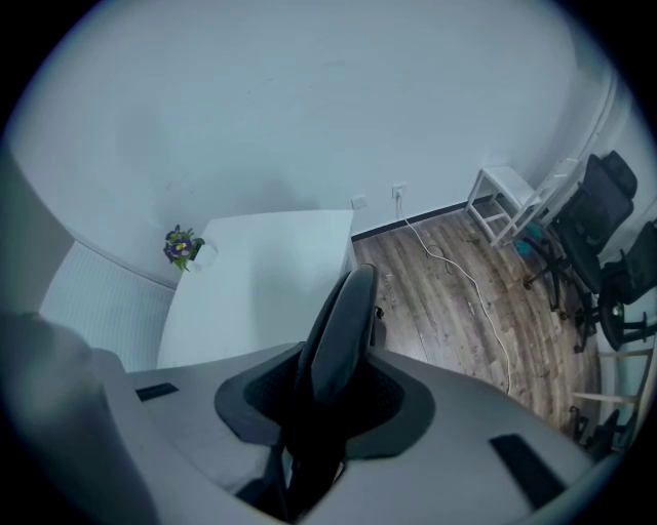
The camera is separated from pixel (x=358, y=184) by 752 mm.
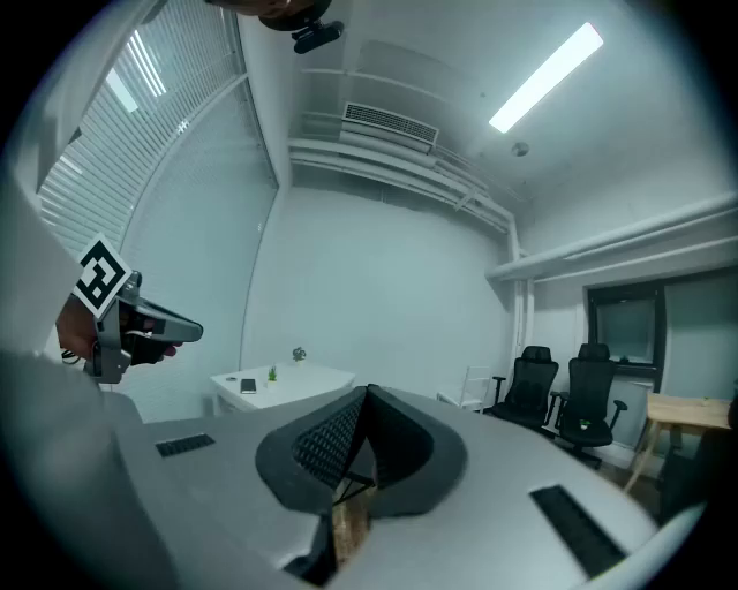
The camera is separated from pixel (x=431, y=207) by 2140 mm.
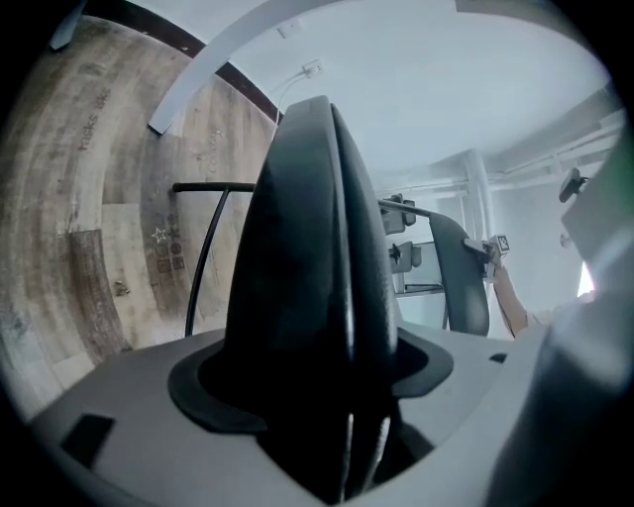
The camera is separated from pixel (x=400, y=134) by 1033 mm.
